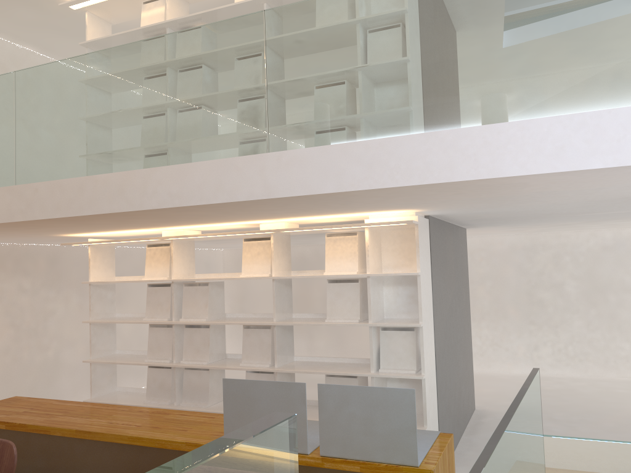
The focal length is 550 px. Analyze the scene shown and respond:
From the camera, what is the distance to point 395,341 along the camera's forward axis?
3.66 metres

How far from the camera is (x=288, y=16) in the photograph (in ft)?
9.00

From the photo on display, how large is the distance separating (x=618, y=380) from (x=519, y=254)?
189cm

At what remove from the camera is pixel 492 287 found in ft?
24.0

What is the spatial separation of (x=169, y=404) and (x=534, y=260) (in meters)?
5.00

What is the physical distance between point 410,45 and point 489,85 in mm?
410

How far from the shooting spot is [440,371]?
3947 millimetres

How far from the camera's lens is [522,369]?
712 centimetres

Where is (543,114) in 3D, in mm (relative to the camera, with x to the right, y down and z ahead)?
(941, -505, 2258)

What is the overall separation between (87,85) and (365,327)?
562 cm

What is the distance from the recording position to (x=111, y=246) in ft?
16.2

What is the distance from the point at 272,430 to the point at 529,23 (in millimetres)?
2313

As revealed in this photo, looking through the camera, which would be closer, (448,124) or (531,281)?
(448,124)

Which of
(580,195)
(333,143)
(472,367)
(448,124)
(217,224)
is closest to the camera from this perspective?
(448,124)

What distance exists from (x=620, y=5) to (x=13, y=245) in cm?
547

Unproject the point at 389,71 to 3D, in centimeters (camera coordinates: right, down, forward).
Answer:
(34, -76, 253)

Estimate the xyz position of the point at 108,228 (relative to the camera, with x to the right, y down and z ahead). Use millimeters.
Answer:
(-1540, -57, 4057)

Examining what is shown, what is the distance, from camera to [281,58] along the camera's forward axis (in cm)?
275

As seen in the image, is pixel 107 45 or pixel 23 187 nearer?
pixel 23 187

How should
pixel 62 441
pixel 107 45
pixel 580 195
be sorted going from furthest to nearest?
pixel 107 45 → pixel 62 441 → pixel 580 195

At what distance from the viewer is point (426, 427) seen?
3.48m

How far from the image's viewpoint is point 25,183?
344 cm

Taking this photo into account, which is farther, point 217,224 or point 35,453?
point 217,224
